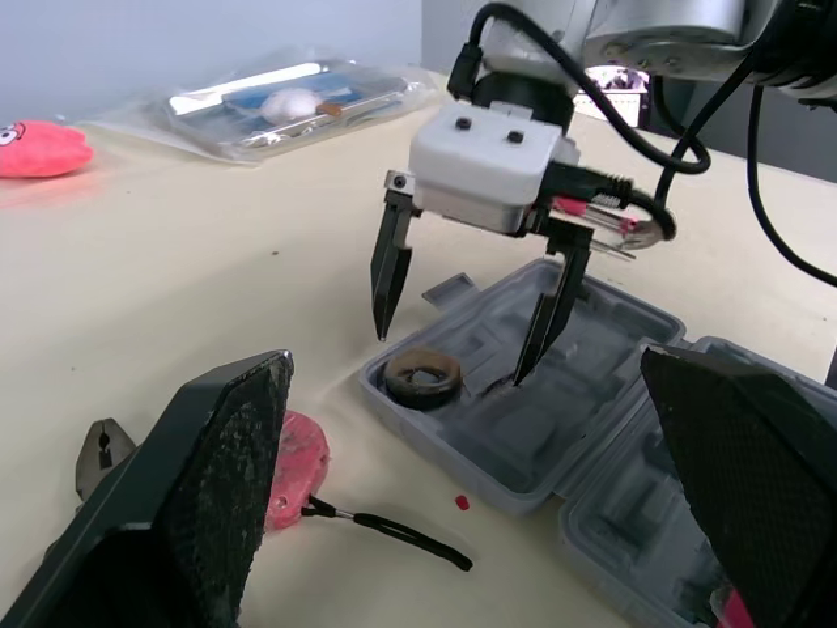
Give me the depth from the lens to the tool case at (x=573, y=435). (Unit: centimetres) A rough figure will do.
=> Its depth is about 26 cm.
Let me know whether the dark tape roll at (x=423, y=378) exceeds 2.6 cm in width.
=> Yes
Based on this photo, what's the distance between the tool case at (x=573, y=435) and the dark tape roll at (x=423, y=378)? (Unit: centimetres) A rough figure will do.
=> About 8 cm, straight-line.
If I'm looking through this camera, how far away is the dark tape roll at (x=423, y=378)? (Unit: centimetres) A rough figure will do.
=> The dark tape roll at (x=423, y=378) sits about 28 cm away.
